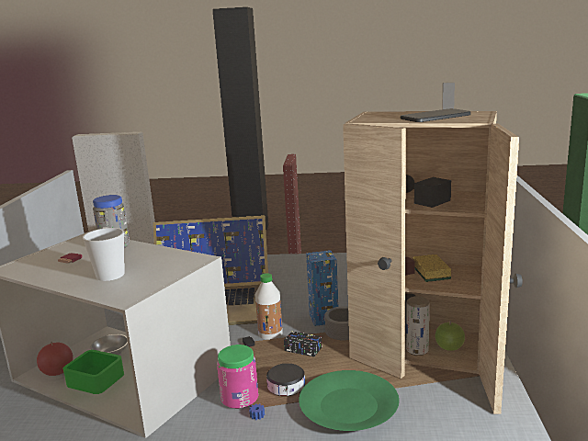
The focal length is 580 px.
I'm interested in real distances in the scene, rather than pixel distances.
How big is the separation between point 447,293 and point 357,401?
305mm

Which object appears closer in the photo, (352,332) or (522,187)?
(352,332)

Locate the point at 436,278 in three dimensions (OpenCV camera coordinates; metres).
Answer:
(0.328, 0.134, 1.332)

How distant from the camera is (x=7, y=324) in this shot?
136.0cm

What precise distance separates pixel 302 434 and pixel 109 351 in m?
0.591

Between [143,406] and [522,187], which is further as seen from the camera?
[522,187]

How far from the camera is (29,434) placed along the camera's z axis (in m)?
1.203

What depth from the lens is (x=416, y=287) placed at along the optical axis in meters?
1.309

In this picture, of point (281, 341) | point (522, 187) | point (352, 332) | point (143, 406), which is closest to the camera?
point (143, 406)

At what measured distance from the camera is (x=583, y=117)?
1945 millimetres

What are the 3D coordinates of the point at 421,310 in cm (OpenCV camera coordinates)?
(29.3, 20.6, 133.8)

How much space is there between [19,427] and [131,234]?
116.6cm

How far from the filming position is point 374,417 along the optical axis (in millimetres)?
1173

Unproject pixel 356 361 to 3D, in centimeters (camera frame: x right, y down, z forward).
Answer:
(14.8, 33.6, 138.7)

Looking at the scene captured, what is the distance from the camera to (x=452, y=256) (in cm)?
141.6

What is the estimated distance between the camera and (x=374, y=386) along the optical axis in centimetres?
126.8

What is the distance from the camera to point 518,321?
5.630 feet

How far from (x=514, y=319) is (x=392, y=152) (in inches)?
34.49

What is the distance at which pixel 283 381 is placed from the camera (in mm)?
1263

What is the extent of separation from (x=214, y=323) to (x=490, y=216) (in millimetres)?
641

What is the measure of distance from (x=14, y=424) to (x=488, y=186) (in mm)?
1105

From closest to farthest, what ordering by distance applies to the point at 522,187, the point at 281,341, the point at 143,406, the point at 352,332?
the point at 143,406, the point at 352,332, the point at 281,341, the point at 522,187
